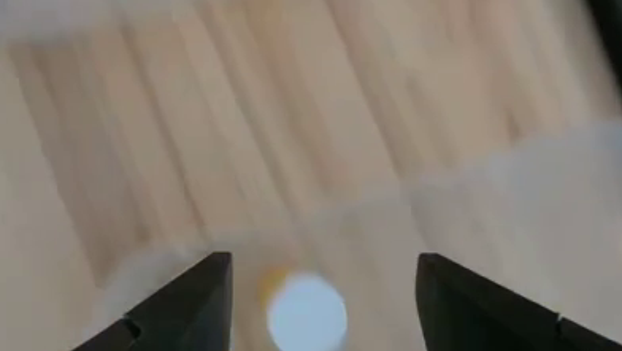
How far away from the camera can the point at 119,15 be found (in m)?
0.227

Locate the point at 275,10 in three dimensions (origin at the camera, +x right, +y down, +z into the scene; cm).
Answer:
(-1.7, -7.7, 24.2)

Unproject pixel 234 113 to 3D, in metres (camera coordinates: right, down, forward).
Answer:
(-0.035, -0.028, 0.234)

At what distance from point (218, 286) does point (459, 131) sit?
196mm

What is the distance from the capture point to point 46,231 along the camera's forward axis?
0.214 m

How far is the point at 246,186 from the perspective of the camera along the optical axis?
9.18 inches

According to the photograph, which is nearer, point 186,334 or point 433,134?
point 186,334

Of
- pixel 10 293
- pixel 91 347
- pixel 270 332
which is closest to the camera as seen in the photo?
pixel 91 347

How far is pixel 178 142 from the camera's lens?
8.99 inches

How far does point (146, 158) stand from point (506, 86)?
0.179 metres

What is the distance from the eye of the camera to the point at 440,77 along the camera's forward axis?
10.11 inches

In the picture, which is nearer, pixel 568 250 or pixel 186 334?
pixel 186 334

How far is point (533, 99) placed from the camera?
267 millimetres

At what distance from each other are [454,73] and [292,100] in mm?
82

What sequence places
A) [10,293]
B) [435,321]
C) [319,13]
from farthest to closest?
[319,13], [10,293], [435,321]

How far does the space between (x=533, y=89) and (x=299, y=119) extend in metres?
0.122

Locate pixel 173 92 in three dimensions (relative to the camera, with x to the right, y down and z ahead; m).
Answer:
(-0.062, -0.037, 0.229)

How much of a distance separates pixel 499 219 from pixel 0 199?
0.750 ft

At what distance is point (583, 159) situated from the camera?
0.888ft

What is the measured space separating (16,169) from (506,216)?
22.8 cm

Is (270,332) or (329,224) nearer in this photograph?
(270,332)

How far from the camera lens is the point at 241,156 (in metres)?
0.234

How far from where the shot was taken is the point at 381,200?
0.808ft
